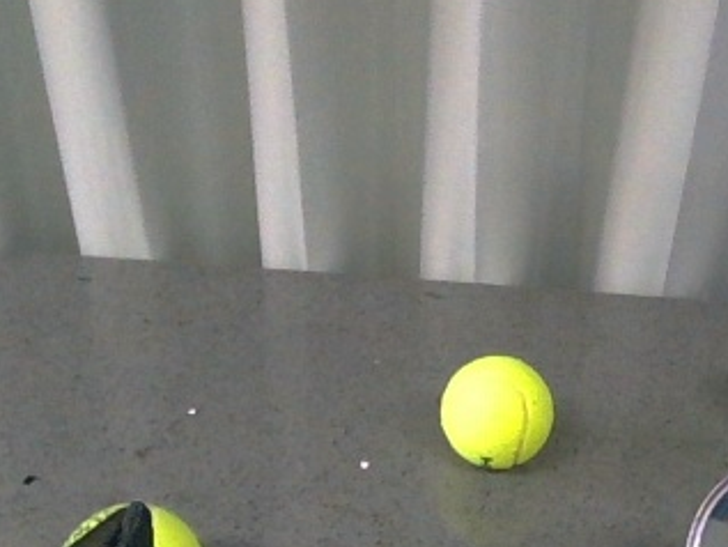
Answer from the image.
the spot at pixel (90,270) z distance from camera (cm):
79.0
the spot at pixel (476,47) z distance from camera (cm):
67.1
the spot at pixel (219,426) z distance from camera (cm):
58.6
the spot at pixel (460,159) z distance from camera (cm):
71.3
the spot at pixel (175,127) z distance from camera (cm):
75.9
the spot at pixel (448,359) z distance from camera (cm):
66.0
